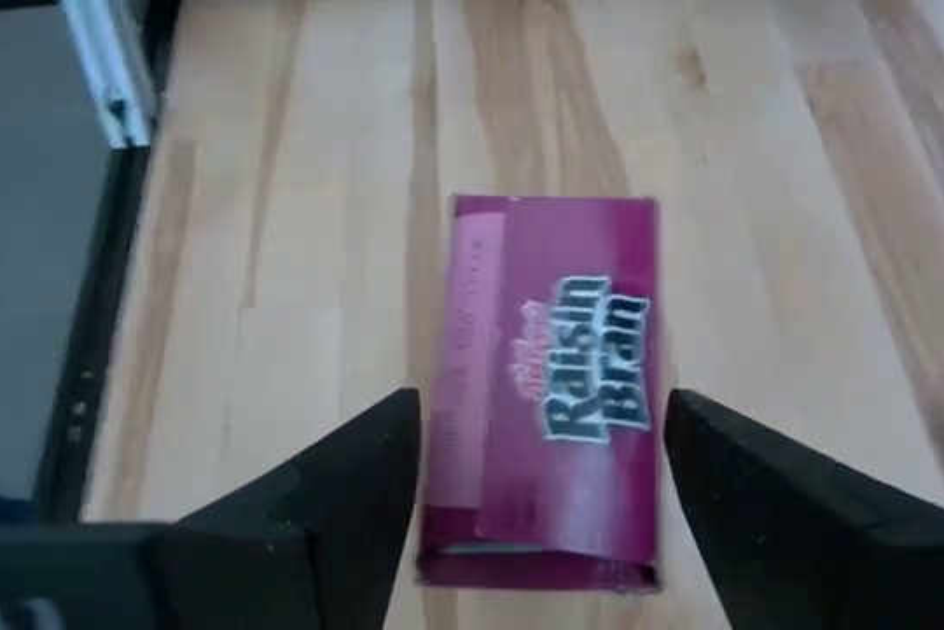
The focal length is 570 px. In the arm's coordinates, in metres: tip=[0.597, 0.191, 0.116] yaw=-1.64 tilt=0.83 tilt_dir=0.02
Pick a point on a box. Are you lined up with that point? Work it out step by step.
Box: pixel (549, 378)
Going straight down, the gripper lands at: (546, 413)
Offset right in the picture ~ 0.001 m
Offset up in the picture ~ 0.000 m
Picture right, in the arm's axes = (cos(yaw), sin(yaw)) = (cos(-1.64), sin(-1.64)) = (-0.069, -0.998)
Picture up, in the arm's axes = (-sin(yaw), cos(yaw)) = (0.998, -0.069)
Move = offset right * picture right + offset up * picture up = 0.001 * (-0.069, -0.998) + 0.000 * (0.998, -0.069) = (0.000, -0.001) m
Goal = tip + move = (0.597, 0.191) + (0.000, -0.001) = (0.597, 0.190) m
Length of the move = sqrt(0.000**2 + (-0.001)**2) = 0.001 m
Lined up (within 0.02 m)? 0.001 < 0.02, so yes
